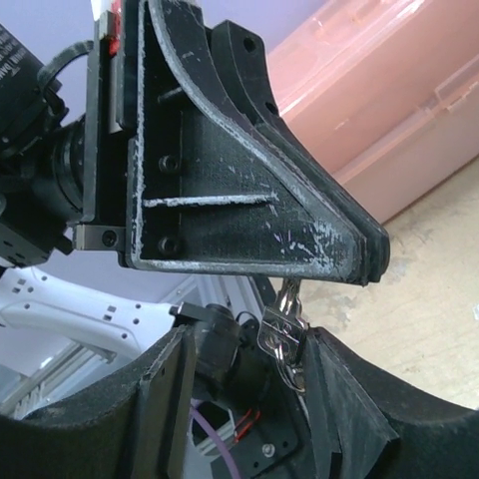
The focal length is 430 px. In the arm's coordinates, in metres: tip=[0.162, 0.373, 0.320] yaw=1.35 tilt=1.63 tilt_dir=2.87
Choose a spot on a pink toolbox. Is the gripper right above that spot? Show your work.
Pink toolbox: at (409, 79)
Going straight down, the gripper lands: below the image
Gap right in the image ≈ 0.098 m
Gap up in the image ≈ 0.351 m
Image right, in the arm's axes = (cos(yaw), sin(yaw)) = (cos(1.35), sin(1.35)) = (0.219, 0.976)
Image up, in the arm's axes = (-sin(yaw), cos(yaw)) = (-0.976, 0.219)
Move = gap right × image right + gap up × image up = 0.098 × (0.219, 0.976) + 0.351 × (-0.976, 0.219) = (-0.321, 0.173) m
Goal = tip + move = (0.162, 0.373) + (-0.321, 0.173) = (-0.159, 0.546) m
Length of the move = √((-0.321)² + 0.173²) = 0.365 m
Lined up (within 0.02 m)? 0.365 ≥ 0.02, so no
